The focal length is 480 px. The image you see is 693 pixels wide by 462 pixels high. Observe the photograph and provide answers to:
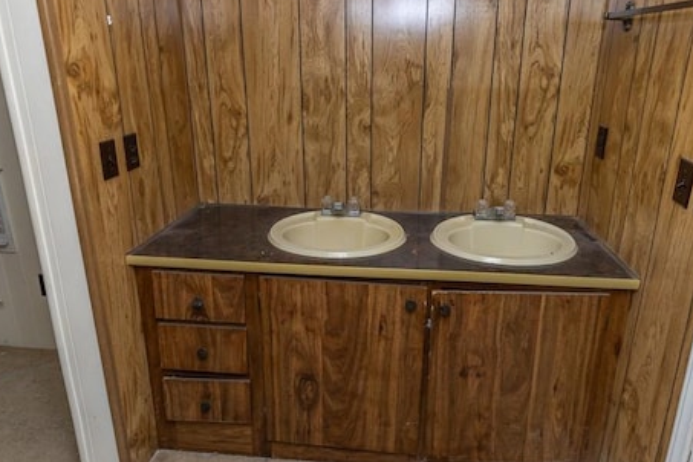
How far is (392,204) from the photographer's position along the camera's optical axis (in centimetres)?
195

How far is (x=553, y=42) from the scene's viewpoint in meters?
1.66

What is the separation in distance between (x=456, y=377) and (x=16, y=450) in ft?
5.26

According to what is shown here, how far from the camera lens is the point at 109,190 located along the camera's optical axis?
145 centimetres

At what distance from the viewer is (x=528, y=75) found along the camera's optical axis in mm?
1711

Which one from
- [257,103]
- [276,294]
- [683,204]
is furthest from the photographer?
[257,103]

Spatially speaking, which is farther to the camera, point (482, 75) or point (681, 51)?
point (482, 75)

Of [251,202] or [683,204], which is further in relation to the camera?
[251,202]

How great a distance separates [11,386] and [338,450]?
1494mm

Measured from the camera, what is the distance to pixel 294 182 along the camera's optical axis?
197cm

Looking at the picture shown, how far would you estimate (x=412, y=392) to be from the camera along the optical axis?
160cm

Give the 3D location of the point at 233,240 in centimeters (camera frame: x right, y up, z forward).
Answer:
(-39, -3, 168)

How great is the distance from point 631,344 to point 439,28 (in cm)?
122

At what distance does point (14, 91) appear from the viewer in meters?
1.24

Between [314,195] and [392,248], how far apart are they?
20.9 inches

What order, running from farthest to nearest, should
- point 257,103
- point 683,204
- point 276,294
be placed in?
point 257,103 → point 276,294 → point 683,204

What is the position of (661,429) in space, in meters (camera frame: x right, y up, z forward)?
(0.81, -0.51, 1.23)

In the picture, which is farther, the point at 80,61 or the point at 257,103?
the point at 257,103

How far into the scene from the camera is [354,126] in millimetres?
1861

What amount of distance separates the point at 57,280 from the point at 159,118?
2.06 feet

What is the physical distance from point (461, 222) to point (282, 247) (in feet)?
2.22

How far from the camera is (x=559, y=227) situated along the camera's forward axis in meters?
1.75

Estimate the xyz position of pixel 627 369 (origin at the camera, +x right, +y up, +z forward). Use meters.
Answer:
(0.84, -0.41, 1.43)
